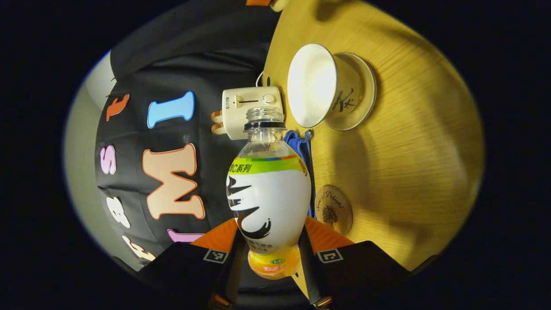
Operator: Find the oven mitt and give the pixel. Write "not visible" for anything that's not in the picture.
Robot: not visible
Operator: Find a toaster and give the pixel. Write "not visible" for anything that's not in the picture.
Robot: (236, 118)
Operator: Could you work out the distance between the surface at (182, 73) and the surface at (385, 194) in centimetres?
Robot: 97.1
